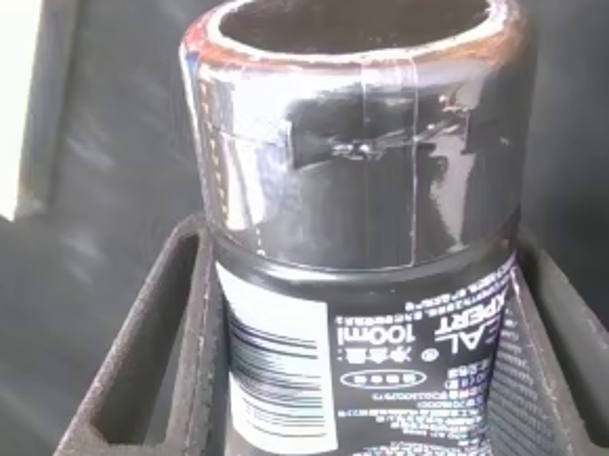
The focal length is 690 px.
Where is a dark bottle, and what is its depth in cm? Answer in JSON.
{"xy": [360, 74], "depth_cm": 8.1}
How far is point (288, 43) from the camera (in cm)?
10.5
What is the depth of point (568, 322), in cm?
9.9
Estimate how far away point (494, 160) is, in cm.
9.0
